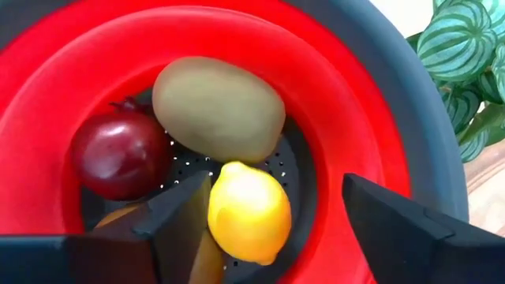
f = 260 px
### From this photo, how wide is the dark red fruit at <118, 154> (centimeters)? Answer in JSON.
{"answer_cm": 4.4}

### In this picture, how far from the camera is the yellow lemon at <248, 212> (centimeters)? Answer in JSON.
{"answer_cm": 11.5}

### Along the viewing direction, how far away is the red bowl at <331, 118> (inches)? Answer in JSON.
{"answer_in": 5.1}

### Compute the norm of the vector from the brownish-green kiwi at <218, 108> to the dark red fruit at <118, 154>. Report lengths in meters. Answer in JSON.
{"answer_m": 0.051}

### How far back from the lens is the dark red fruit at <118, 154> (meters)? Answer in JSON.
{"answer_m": 0.117}

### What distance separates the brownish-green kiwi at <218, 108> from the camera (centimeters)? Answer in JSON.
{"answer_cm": 11.8}

